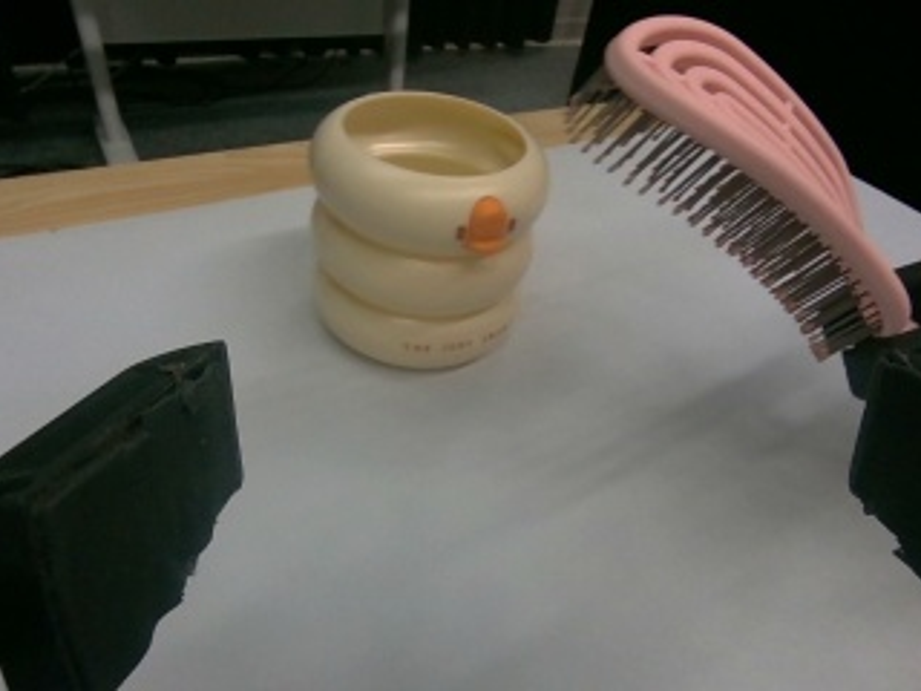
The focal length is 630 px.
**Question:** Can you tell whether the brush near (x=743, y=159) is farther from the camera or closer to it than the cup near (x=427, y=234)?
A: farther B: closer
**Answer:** B: closer

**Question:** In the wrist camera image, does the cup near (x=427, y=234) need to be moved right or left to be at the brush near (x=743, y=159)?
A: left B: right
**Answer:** B: right

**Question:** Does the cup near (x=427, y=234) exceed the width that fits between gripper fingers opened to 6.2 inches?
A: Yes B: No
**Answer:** B: No

